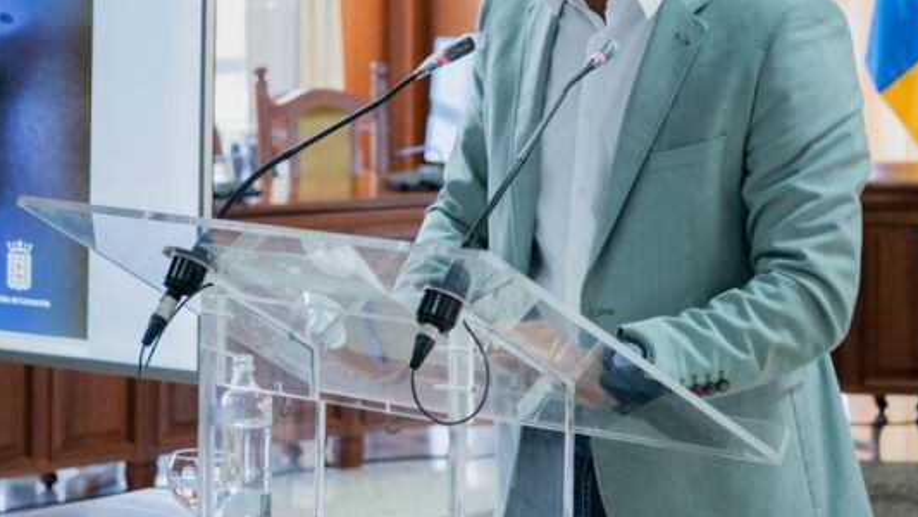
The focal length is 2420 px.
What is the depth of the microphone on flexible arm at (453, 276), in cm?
237.1
